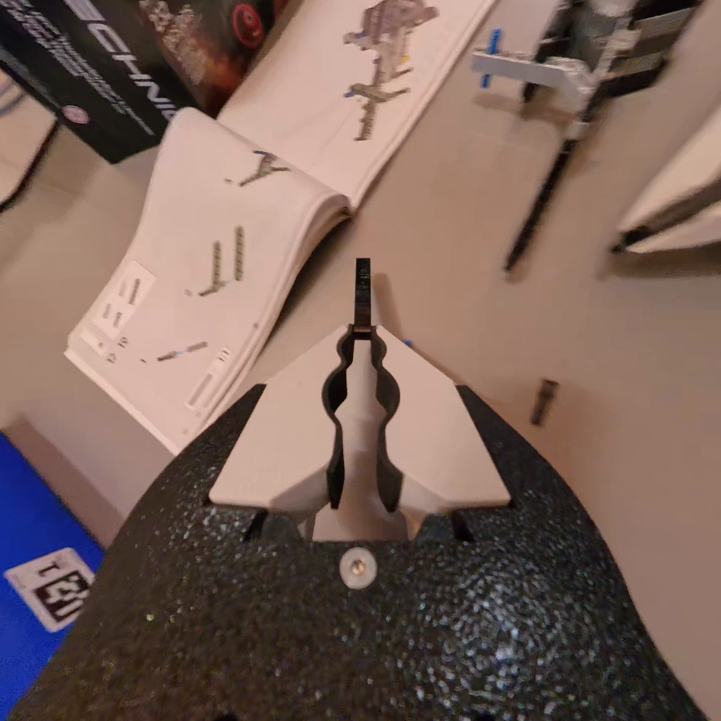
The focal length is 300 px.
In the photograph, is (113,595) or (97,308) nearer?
(113,595)

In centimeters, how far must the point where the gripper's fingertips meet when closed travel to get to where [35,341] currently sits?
25.1

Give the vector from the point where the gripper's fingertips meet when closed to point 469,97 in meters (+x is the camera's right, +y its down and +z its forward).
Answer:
(0.069, -0.151, 0.038)

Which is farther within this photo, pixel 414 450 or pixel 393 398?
pixel 393 398

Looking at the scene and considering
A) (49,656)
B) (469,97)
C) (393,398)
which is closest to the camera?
(393,398)

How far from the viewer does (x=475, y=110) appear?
0.618ft

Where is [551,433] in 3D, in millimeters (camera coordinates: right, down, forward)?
(99, 38, 157)

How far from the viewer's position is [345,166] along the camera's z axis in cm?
19.3

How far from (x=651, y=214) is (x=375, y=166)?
5.60 inches

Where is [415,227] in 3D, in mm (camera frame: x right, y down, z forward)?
(34, -82, 185)

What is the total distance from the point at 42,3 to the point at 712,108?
1.149 feet

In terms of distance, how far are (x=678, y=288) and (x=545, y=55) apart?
135 millimetres

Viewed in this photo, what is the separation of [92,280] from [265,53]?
211mm

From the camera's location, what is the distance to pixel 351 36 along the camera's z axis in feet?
0.69

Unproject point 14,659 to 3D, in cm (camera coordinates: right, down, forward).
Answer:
(-14.1, 12.2, 12.3)

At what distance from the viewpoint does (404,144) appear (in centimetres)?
19.4

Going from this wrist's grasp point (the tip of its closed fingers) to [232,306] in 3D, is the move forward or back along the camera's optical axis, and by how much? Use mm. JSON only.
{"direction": "forward", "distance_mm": 39}

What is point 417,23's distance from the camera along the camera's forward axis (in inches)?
7.96

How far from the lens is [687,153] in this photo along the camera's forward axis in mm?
117

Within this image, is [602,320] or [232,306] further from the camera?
[232,306]

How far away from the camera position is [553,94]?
181 millimetres

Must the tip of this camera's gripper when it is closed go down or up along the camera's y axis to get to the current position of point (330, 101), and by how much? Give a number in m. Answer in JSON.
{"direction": "up", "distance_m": 0.161}

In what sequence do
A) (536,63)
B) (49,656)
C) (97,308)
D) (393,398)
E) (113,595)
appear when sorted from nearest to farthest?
(113,595) < (393,398) < (49,656) < (536,63) < (97,308)

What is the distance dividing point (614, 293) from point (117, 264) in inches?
12.59

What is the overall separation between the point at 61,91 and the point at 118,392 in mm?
188

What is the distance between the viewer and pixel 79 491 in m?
0.20

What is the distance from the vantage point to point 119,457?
0.20 meters
